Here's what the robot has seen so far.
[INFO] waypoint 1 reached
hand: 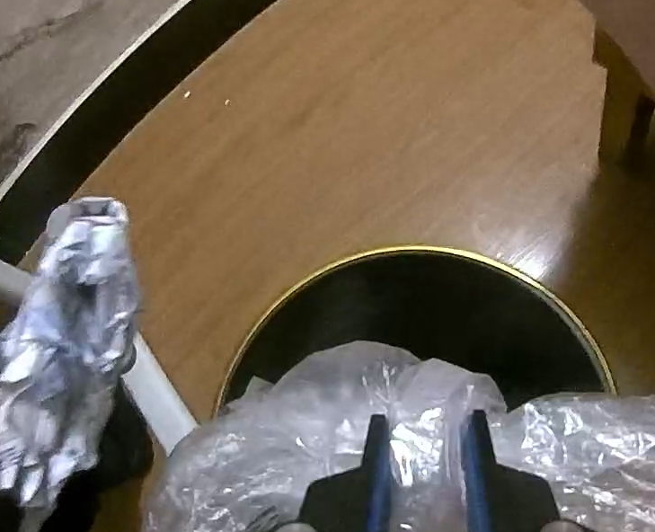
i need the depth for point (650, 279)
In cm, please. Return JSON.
{"result_cm": 52.1}

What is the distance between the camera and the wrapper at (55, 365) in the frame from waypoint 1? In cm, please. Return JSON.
{"result_cm": 13.7}

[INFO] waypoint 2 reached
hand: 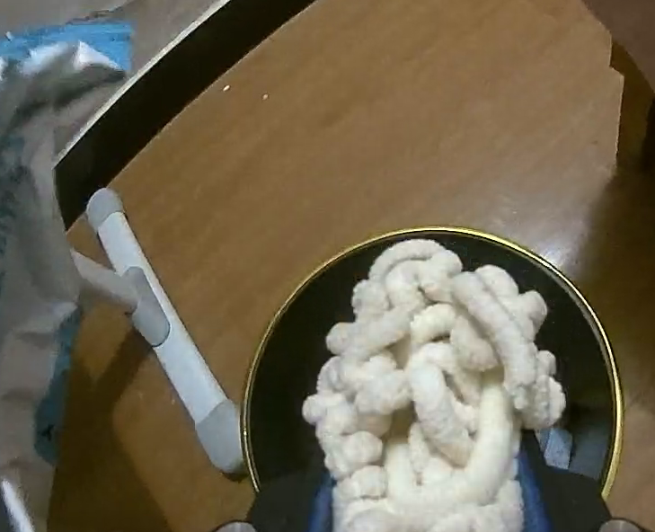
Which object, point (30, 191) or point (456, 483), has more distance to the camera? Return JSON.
{"result": "point (30, 191)"}

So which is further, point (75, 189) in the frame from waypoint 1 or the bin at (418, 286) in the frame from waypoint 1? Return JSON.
{"result": "point (75, 189) in the frame from waypoint 1"}

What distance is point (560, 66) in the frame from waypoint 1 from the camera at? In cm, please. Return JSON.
{"result_cm": 65.2}

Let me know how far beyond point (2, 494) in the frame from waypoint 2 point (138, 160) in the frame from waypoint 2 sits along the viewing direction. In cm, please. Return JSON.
{"result_cm": 80.9}

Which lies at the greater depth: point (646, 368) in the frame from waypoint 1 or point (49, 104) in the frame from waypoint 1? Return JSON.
{"result": "point (49, 104) in the frame from waypoint 1"}

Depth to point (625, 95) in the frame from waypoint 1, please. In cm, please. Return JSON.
{"result_cm": 47.8}

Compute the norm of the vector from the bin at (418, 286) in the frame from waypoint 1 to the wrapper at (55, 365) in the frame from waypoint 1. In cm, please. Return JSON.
{"result_cm": 27.0}

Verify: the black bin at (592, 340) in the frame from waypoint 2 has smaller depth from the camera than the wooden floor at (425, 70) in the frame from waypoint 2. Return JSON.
{"result": true}

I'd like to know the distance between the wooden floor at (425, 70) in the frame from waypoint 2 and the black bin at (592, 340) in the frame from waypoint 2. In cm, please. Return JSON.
{"result_cm": 55.6}

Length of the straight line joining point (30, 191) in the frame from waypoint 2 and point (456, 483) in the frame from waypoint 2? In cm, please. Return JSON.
{"result_cm": 11.4}

